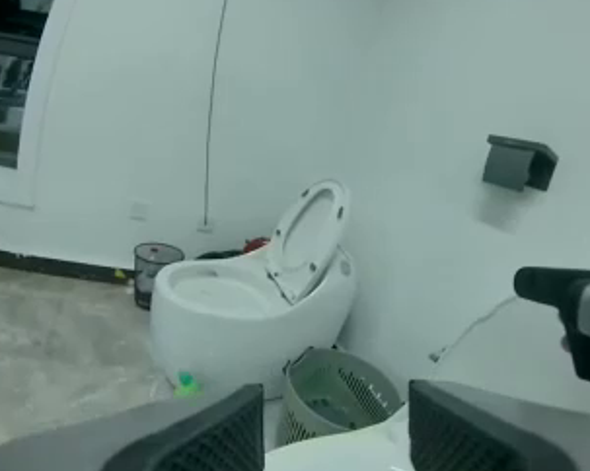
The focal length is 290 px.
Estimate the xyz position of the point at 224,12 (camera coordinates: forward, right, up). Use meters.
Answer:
(1.209, -0.361, 1.065)

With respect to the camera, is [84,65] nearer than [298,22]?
Yes

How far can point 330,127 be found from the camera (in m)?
1.605

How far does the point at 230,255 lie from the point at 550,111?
1.530 m

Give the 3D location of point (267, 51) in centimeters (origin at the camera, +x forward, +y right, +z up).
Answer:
(134.6, -15.5, 92.8)

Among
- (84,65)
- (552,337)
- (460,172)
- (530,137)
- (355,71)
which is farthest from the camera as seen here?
(355,71)

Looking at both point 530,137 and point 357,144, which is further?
point 357,144

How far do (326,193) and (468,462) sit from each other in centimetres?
99.7

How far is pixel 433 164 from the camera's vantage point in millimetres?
1002

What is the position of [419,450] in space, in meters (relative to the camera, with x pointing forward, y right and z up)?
(0.090, 0.045, -0.083)

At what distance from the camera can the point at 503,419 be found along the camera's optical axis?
0.210ft

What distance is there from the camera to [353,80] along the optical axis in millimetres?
1547

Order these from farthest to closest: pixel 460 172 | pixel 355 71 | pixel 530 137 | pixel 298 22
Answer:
pixel 355 71 > pixel 298 22 > pixel 460 172 > pixel 530 137

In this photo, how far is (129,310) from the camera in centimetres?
130.4

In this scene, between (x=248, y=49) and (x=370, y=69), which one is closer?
(x=248, y=49)

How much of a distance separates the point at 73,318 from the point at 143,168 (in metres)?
0.751

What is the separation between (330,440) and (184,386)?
492 millimetres

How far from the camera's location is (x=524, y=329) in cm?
41.8

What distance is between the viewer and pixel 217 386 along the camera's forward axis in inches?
33.85

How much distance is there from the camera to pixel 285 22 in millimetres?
1314

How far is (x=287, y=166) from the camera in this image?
1.605m

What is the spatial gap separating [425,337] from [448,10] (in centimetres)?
136.2

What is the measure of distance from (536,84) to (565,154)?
0.836 feet
